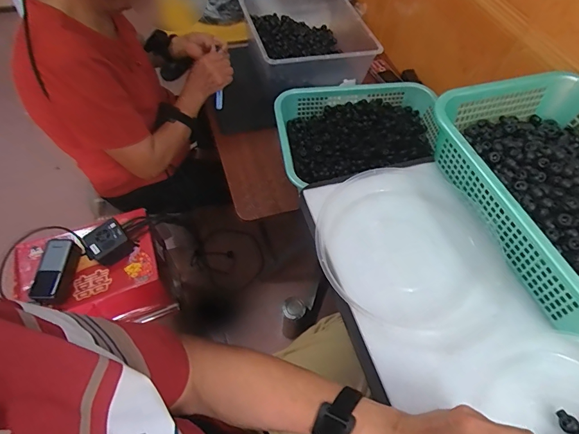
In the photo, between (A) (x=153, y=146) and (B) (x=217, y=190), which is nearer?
(A) (x=153, y=146)

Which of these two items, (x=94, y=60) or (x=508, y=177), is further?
(x=94, y=60)

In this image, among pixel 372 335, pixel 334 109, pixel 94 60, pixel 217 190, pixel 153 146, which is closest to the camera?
pixel 372 335

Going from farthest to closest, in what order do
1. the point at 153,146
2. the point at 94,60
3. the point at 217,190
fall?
the point at 217,190
the point at 153,146
the point at 94,60

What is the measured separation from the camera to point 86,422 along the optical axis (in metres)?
0.233

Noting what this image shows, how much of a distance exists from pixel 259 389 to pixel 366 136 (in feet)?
2.097

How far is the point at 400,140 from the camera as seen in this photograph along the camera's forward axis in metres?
0.881

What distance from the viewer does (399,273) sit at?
0.502 m

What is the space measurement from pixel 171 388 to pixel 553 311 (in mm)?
440

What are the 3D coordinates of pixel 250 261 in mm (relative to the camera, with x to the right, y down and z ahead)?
(-142, 160, 1335)

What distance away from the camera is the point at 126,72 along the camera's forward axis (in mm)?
792

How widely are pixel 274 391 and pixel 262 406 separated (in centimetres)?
2.0

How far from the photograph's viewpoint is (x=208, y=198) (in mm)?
1056

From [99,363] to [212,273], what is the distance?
1095 mm

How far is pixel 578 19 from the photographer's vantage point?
0.600 metres

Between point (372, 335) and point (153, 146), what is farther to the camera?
point (153, 146)

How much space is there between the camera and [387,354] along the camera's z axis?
43.7 centimetres

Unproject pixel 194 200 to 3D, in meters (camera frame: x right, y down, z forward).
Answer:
(-0.265, -0.046, 1.043)

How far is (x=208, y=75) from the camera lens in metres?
0.823

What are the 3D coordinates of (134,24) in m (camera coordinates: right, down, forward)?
(-0.373, -0.462, 0.895)

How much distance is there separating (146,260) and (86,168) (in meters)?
0.269

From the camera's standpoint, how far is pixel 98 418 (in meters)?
0.240

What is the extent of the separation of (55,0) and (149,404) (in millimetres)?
743
